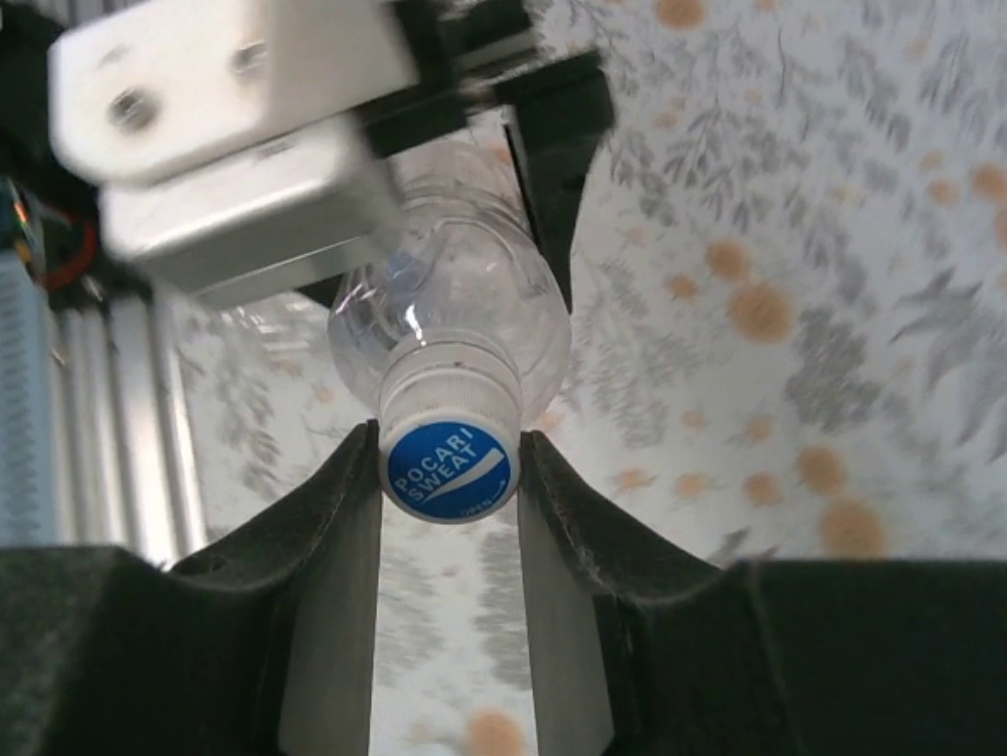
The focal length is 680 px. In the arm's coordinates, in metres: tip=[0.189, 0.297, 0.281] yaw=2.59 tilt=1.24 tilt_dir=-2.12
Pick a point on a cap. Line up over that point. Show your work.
Cap: pixel (449, 470)
Going straight down, the gripper lands at: (454, 442)
Offset right in the picture ~ 0.000 m
Offset up in the picture ~ -0.013 m
Picture right, in the arm's axes = (cos(yaw), sin(yaw)) = (cos(2.59), sin(2.59)) = (-0.852, 0.524)
Picture up, in the arm's axes = (-sin(yaw), cos(yaw)) = (-0.524, -0.852)
Move = offset right * picture right + offset up * picture up = 0.000 * (-0.852, 0.524) + (-0.013) * (-0.524, -0.852) = (0.007, 0.011) m
Target = tip + move = (0.189, 0.297) + (0.007, 0.011) = (0.196, 0.308) m
Length of the move = sqrt(0.007**2 + 0.011**2) = 0.013 m
Already lined up (within 0.02 m)? 0.013 < 0.02, so yes
